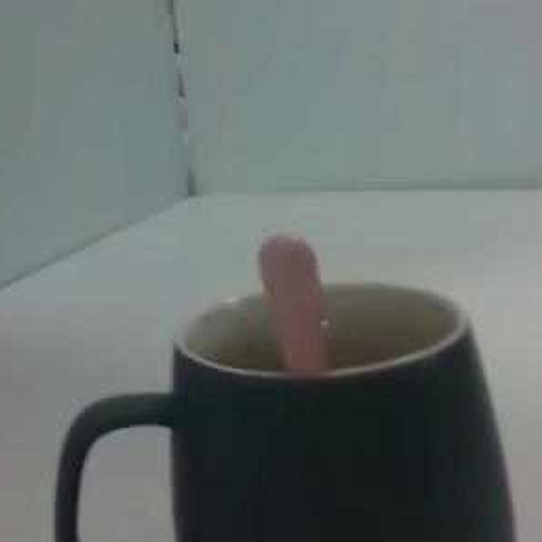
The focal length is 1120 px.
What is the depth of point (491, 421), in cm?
29.8
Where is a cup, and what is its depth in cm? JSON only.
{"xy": [338, 467], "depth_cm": 27.5}
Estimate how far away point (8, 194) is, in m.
0.721
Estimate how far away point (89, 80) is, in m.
0.796
